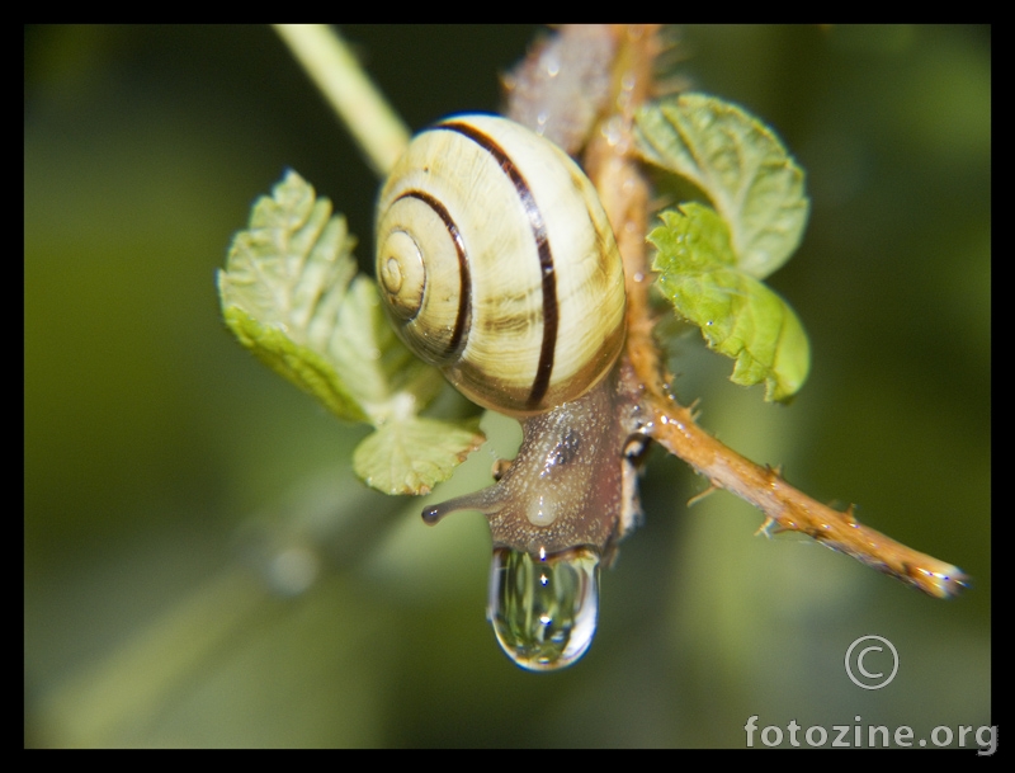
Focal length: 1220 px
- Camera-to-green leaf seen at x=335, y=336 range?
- Around 7.8cm
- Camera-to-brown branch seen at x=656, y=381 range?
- Around 7.5cm
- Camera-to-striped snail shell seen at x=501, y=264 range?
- Around 7.3cm
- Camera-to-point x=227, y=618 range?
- Around 11.0cm
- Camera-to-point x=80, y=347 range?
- Around 11.5cm
